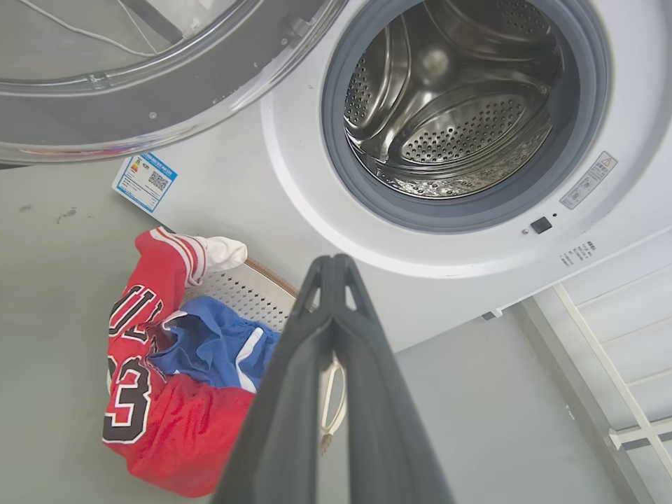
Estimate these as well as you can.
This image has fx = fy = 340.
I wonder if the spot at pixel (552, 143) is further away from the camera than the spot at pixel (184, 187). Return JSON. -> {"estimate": false}
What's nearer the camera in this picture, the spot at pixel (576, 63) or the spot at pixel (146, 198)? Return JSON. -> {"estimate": "spot at pixel (576, 63)"}
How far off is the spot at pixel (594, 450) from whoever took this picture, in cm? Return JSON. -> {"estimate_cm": 149.8}
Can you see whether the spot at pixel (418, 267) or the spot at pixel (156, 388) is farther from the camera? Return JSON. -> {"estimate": "spot at pixel (418, 267)"}
